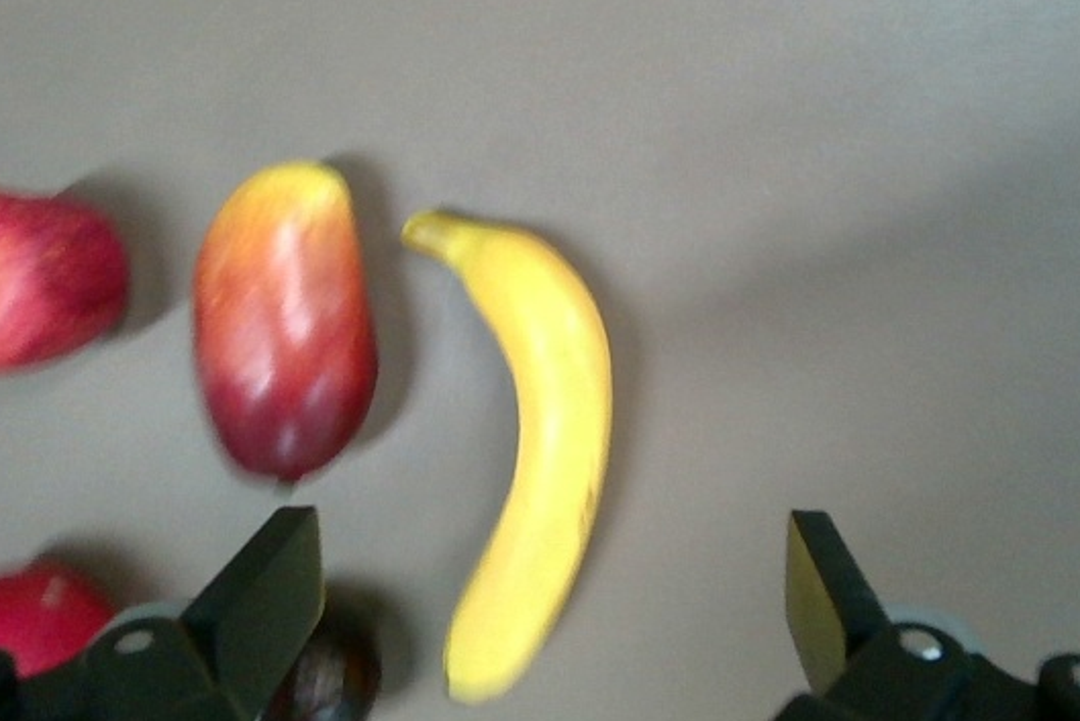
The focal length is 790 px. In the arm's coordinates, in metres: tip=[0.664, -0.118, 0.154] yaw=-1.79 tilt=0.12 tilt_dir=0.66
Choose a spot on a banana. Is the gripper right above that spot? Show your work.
Banana: at (546, 436)
Spot straight below the gripper: (607, 417)
Error right in the image ≈ -0.021 m
Error up in the image ≈ -0.006 m
Image right, in the arm's axes = (cos(yaw), sin(yaw)) = (cos(-1.79), sin(-1.79)) = (-0.217, -0.976)
Image up, in the arm's axes = (-sin(yaw), cos(yaw)) = (0.976, -0.217)
Move = error right · image right + error up · image up = -0.021 · (-0.217, -0.976) + (-0.006) · (0.976, -0.217) = (-0.001, 0.022) m
Target = tip + move = (0.664, -0.118) + (-0.001, 0.022) = (0.663, -0.096) m
Length of the move = √((-0.001)² + 0.022²) = 0.022 m
Lined up (within 0.02 m)? 0.022 ≥ 0.02, so no
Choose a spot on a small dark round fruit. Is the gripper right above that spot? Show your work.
Small dark round fruit: at (321, 681)
Spot straight below the gripper: (607, 417)
Error right in the image ≈ -0.108 m
Error up in the image ≈ -0.097 m
Image right, in the arm's axes = (cos(yaw), sin(yaw)) = (cos(-1.79), sin(-1.79)) = (-0.217, -0.976)
Image up, in the arm's axes = (-sin(yaw), cos(yaw)) = (0.976, -0.217)
Move = error right · image right + error up · image up = -0.108 · (-0.217, -0.976) + (-0.097) · (0.976, -0.217) = (-0.071, 0.126) m
Target = tip + move = (0.664, -0.118) + (-0.071, 0.126) = (0.593, 0.008) m
Length of the move = √((-0.071)² + 0.126²) = 0.145 m
Lined up (within 0.02 m)? 0.145 ≥ 0.02, so no
